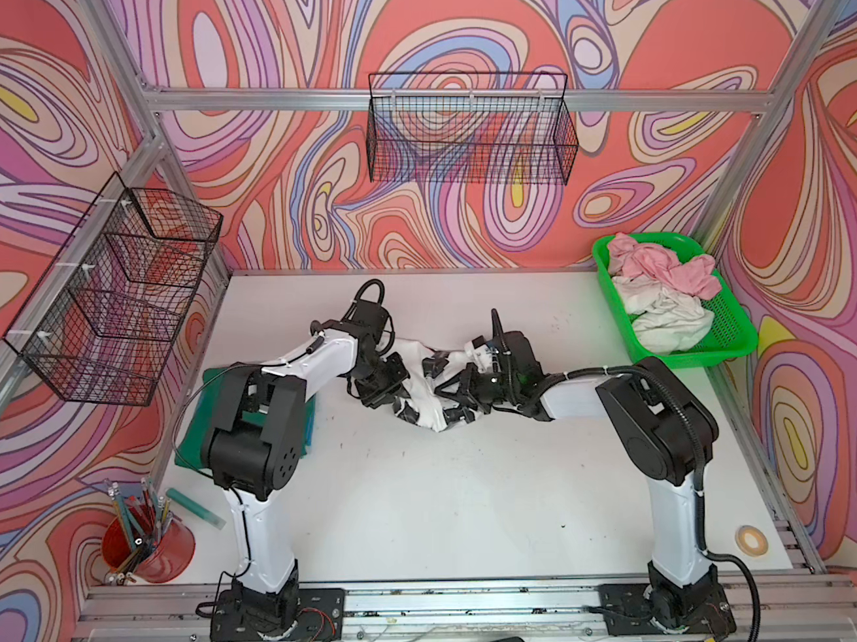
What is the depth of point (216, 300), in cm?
123.9
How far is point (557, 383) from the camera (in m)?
0.737
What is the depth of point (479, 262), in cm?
127.8
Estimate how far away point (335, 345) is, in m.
0.676
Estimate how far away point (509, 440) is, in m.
0.939
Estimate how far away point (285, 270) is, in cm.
127.5
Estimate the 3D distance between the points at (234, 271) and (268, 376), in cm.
81.6
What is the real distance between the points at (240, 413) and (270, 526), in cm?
14.5
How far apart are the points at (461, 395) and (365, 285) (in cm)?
26.8
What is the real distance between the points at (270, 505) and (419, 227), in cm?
79.6
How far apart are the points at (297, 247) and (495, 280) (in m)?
0.520
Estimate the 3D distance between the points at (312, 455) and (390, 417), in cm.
16.6
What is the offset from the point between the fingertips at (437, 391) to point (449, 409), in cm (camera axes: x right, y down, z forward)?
2.2, 2.7, -5.2
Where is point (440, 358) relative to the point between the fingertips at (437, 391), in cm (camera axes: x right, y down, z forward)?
0.7, -6.4, 4.8
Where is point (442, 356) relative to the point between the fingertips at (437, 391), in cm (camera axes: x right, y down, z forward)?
1.0, -6.6, 5.2
